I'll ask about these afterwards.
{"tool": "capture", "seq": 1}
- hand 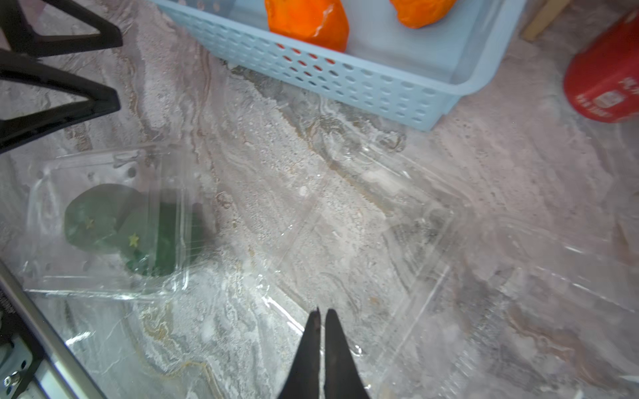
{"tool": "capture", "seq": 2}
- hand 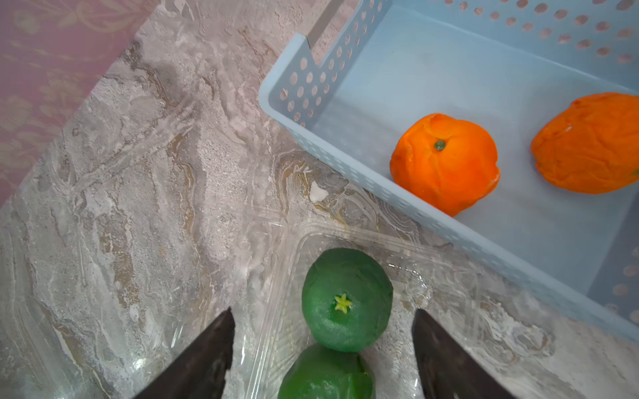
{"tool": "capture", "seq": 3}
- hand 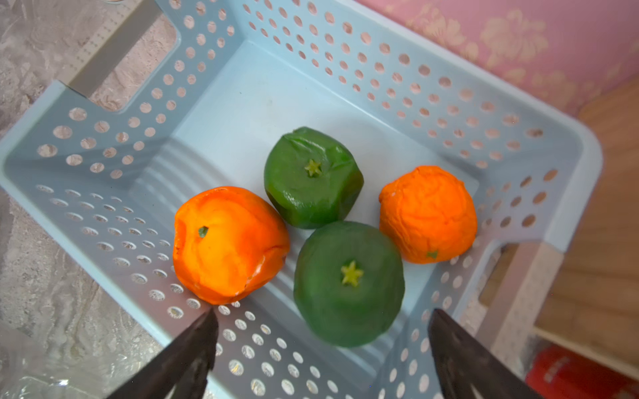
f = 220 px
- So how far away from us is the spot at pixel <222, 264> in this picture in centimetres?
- 13.4 cm.
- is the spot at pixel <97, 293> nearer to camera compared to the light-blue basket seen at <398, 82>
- Nope.
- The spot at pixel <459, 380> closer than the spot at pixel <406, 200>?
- Yep.
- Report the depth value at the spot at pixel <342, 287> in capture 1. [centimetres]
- 21.3 cm.
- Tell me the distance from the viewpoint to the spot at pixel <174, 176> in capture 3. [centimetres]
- 21.7 cm.
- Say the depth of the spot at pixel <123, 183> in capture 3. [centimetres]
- 20.9 cm.
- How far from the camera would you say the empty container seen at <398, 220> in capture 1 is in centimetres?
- 20.9 cm.
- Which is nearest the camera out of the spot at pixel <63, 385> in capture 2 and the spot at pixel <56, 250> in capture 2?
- The spot at pixel <63, 385> in capture 2.
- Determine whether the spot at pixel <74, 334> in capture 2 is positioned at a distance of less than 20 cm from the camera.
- Nope.
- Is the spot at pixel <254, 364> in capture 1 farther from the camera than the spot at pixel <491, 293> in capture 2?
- Yep.
